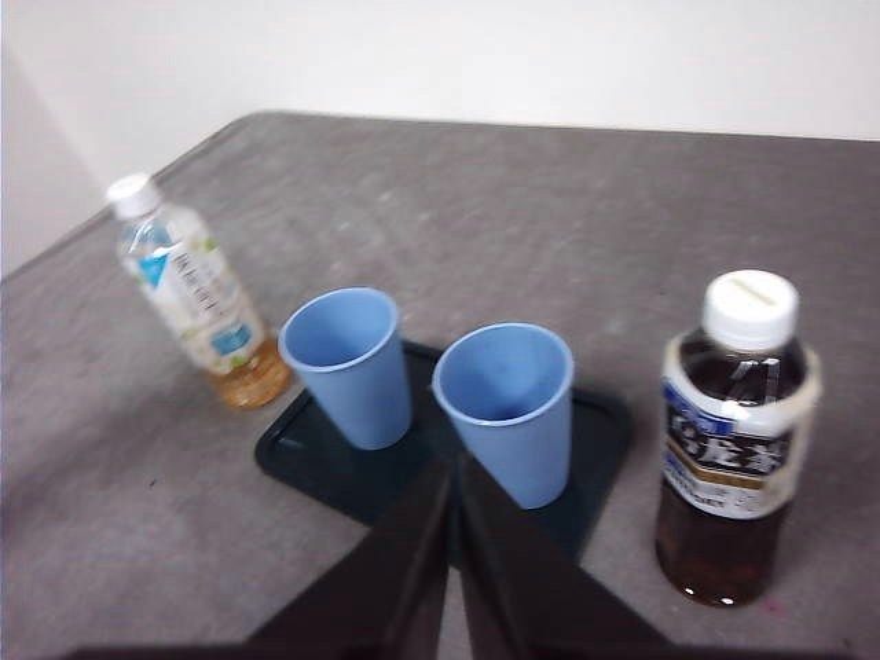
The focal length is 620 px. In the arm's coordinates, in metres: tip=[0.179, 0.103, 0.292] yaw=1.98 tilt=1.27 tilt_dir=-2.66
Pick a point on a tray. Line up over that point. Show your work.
Tray: at (332, 462)
Spot straight below the gripper: below the picture
Error right in the picture ≈ -0.152 m
Error up in the picture ≈ 0.226 m
Picture right, in the arm's axes = (cos(yaw), sin(yaw)) = (cos(1.98), sin(1.98)) = (-0.398, 0.917)
Picture up, in the arm's axes = (-sin(yaw), cos(yaw)) = (-0.917, -0.398)
Move = error right × picture right + error up × picture up = -0.152 × (-0.398, 0.917) + 0.226 × (-0.917, -0.398) = (-0.147, -0.229) m
Target = tip + move = (0.179, 0.103) + (-0.147, -0.229) = (0.032, -0.126) m
Length of the move = √((-0.147)² + (-0.229)²) = 0.272 m
Already lined up (within 0.02 m)? 0.272 ≥ 0.02, so no
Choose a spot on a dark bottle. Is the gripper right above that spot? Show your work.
Dark bottle: at (730, 439)
Spot straight below the gripper: below the picture
Error right in the picture ≈ 0.090 m
Error up in the picture ≈ 0.094 m
Picture right, in the arm's axes = (cos(yaw), sin(yaw)) = (cos(1.98), sin(1.98)) = (-0.398, 0.917)
Picture up, in the arm's axes = (-sin(yaw), cos(yaw)) = (-0.917, -0.398)
Move = error right × picture right + error up × picture up = 0.090 × (-0.398, 0.917) + 0.094 × (-0.917, -0.398) = (-0.122, 0.045) m
Target = tip + move = (0.179, 0.103) + (-0.122, 0.045) = (0.057, 0.148) m
Length of the move = √((-0.122)² + 0.045²) = 0.130 m
Lined up (within 0.02 m)? 0.130 ≥ 0.02, so no
